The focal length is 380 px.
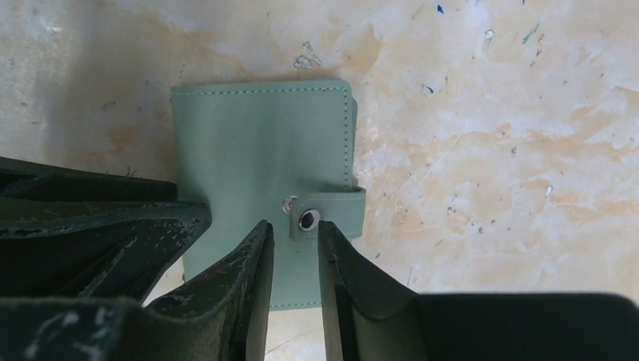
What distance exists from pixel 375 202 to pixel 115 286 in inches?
4.60

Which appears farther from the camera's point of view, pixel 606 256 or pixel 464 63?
pixel 606 256

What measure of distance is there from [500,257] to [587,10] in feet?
0.41

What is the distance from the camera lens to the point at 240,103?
158 mm

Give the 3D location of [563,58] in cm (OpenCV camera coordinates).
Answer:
(11.3, -5.7, 17.9)

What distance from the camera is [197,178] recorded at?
0.16 meters

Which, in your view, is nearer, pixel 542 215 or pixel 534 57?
pixel 534 57

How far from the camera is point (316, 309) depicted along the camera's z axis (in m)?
0.20

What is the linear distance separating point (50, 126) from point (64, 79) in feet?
0.07

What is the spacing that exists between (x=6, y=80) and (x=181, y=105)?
7.6 cm

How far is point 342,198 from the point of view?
170mm

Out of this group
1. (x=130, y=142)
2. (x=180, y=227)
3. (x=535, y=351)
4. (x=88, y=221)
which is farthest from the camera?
(x=130, y=142)

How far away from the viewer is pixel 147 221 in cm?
13.1

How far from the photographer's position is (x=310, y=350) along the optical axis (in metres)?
0.21

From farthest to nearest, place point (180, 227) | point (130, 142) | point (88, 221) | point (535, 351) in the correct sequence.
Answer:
1. point (130, 142)
2. point (180, 227)
3. point (88, 221)
4. point (535, 351)

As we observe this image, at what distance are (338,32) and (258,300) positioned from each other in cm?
11.5

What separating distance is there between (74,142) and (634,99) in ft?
0.87

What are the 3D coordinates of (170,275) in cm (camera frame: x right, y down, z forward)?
(-7.4, 4.7, 18.7)

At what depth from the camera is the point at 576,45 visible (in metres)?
0.18

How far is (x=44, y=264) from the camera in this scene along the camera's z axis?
10.3 cm

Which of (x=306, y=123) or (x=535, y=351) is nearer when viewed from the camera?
(x=535, y=351)

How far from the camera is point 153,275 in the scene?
0.469ft

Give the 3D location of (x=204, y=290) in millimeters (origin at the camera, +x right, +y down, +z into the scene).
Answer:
(-24, 23, 80)
